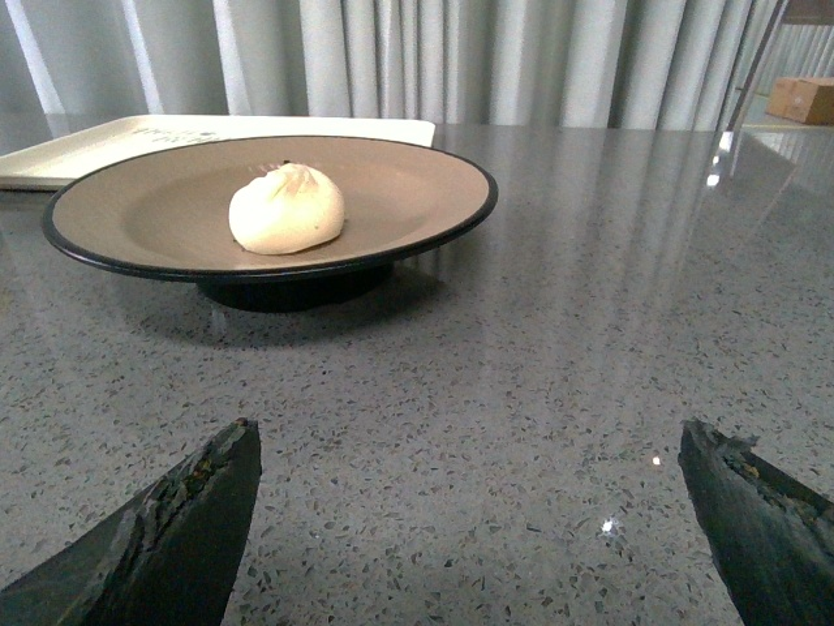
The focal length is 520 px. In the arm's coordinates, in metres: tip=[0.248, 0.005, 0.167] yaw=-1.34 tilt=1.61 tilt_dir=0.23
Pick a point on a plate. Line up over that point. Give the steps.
Plate: at (146, 215)
Going straight down, the gripper lands at: (456, 618)
Offset right in the picture ≈ -0.156 m
Offset up in the picture ≈ 0.193 m
Picture right, in the arm's axes = (cos(yaw), sin(yaw)) = (cos(-1.34), sin(-1.34)) = (0.229, -0.973)
Picture up, in the arm's axes = (-sin(yaw), cos(yaw)) = (0.973, 0.229)
Move = offset right × picture right + offset up × picture up = -0.156 × (0.229, -0.973) + 0.193 × (0.973, 0.229) = (0.152, 0.196) m
Target = tip + move = (0.248, 0.005) + (0.152, 0.196) = (0.400, 0.201) m
Length of the move = √(0.152² + 0.196²) = 0.248 m
Already lined up (within 0.02 m)? 0.248 ≥ 0.02, so no
